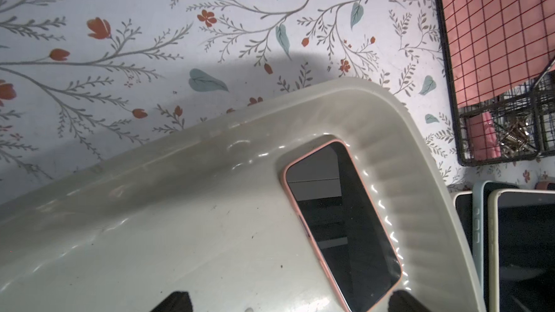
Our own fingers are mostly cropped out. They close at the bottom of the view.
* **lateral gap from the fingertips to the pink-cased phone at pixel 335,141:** right 4.8 centimetres
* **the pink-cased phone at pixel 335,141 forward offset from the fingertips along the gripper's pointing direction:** 13.5 centimetres
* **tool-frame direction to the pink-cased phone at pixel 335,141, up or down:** up
